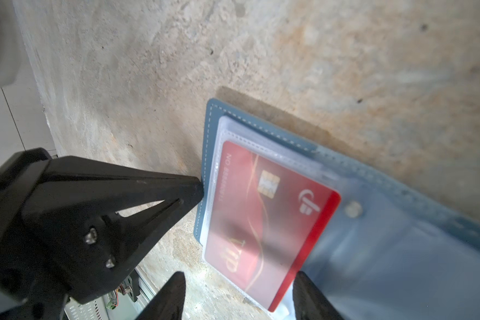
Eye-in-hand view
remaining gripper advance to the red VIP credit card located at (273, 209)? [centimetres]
0.9 cm
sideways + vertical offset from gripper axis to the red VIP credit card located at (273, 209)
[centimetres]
1.9 cm right, 3.6 cm up
